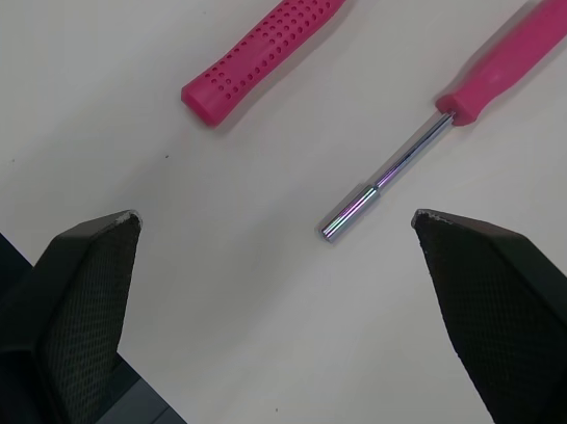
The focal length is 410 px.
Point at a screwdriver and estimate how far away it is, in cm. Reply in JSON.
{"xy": [553, 19], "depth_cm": 20.9}
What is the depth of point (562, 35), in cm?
21.2
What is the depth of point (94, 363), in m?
0.071
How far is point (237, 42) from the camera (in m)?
0.221
